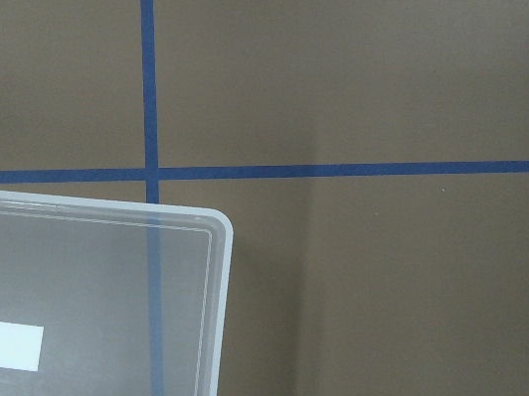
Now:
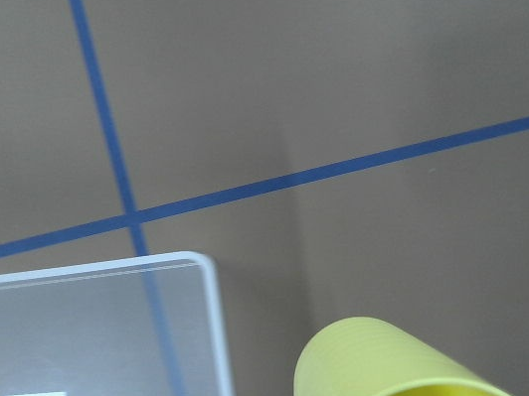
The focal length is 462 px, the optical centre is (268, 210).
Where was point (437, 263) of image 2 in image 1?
[429, 279]
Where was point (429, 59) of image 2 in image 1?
[462, 87]
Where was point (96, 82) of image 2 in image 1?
[146, 34]
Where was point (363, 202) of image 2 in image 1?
[373, 207]
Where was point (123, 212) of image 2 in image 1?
[144, 166]
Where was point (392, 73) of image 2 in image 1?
[426, 93]
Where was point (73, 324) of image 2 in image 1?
[68, 262]
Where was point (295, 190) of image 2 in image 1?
[313, 181]
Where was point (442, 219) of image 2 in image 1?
[443, 239]
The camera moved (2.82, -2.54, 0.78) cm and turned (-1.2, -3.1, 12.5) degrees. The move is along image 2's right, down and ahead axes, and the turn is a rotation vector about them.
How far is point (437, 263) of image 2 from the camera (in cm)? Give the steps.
Match in image 1: (429, 279)
Lens distortion: small
Without the rotation = (429, 279) rotated by (1.2, 3.1, -12.5) degrees = (467, 231)
Parallax in y = 231 - 263 = -32 px
Pixels from centre = 231 - 210 = 21 px
Depth = (focal length * move down - pixels from centre * move ahead) / parallax = (462 * (-2.54) - 21 * 0.78) / (-32) = (-1173.48 - 16.38) / (-32) = -1189.86 / (-32) = 37.2 cm
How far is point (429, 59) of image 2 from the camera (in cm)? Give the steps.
Match in image 1: (462, 87)
Lens distortion: small
Without the rotation = (462, 87) rotated by (1.2, 3.1, -12.5) degrees = (460, 31)
Parallax in x = 460 - 429 = 31 px
Pixels from centre = 460 - 268 = 192 px
Depth = (focal length * move right - pixels from centre * move ahead) / parallax = (462 * 2.82 - 192 * 0.78) / 31 = (1302.84 - 149.76) / 31 = 1153.08 / 31 = 37.2 cm
